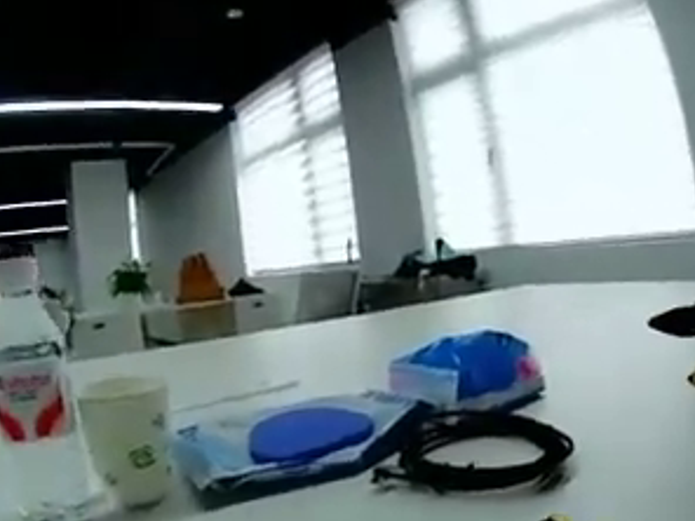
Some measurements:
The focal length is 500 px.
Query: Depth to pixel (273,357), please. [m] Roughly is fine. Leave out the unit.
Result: 0.89
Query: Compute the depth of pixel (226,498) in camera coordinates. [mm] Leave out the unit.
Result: 309
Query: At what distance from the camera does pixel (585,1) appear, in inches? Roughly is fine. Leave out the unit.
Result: 92
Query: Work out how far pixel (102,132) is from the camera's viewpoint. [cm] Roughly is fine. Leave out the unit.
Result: 511
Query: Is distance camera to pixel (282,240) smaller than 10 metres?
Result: yes
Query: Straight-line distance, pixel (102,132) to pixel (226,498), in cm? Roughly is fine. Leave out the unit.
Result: 575
